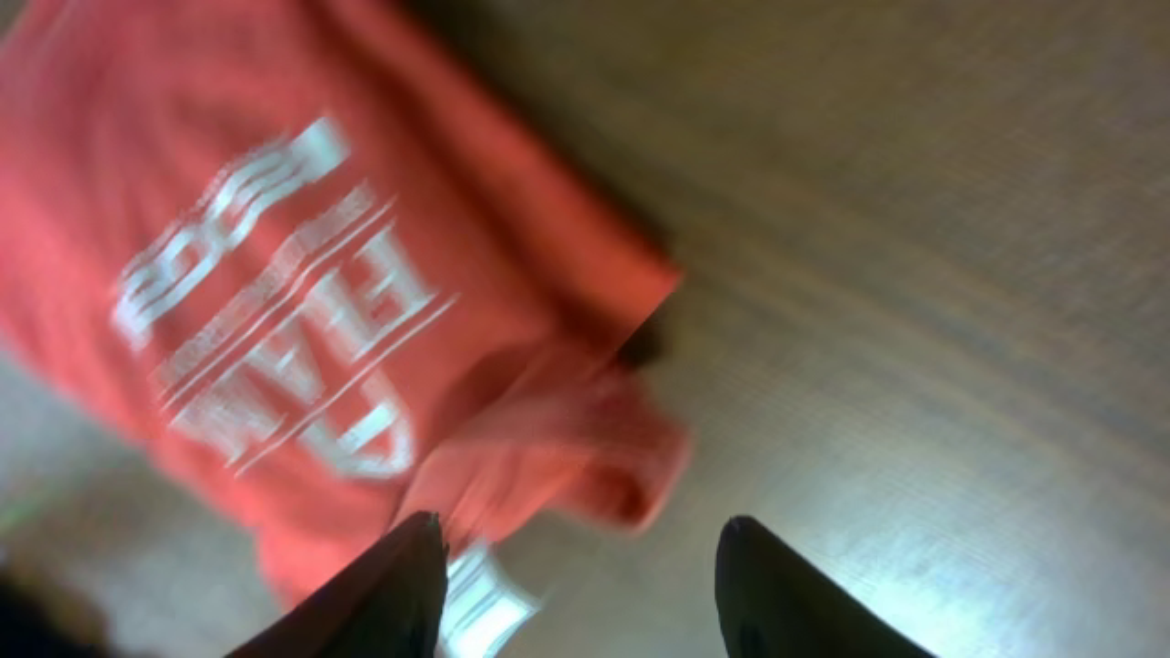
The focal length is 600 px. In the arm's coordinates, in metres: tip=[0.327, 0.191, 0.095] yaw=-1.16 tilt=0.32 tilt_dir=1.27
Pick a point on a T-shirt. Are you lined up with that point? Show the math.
T-shirt: pixel (326, 289)
Going straight down, the gripper lands at: (641, 404)
Offset right in the image ≈ -0.091 m
Offset up in the image ≈ 0.027 m
Image right, in the arm's axes = (cos(yaw), sin(yaw)) = (cos(-1.16), sin(-1.16)) = (0.399, -0.917)
Image up, in the arm's axes = (-sin(yaw), cos(yaw)) = (0.917, 0.399)
Move = offset right × image right + offset up × image up = -0.091 × (0.399, -0.917) + 0.027 × (0.917, 0.399) = (-0.012, 0.094) m
Target = tip + move = (0.327, 0.191) + (-0.012, 0.094) = (0.315, 0.285) m
Distance to move = √((-0.012)² + 0.094²) = 0.095 m
Lined up (within 0.02 m)? 0.095 ≥ 0.02, so no
